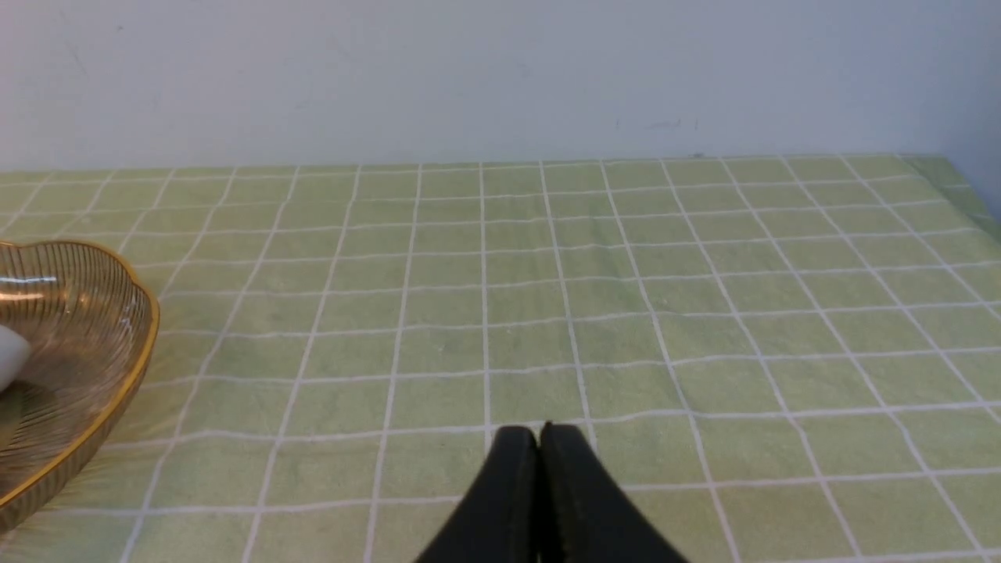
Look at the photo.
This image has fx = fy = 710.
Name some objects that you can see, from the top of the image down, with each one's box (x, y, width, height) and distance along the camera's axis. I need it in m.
1. brown wicker basket: [0, 241, 160, 292]; 0.372 m
2. white object: [0, 325, 31, 66]; 0.328 m

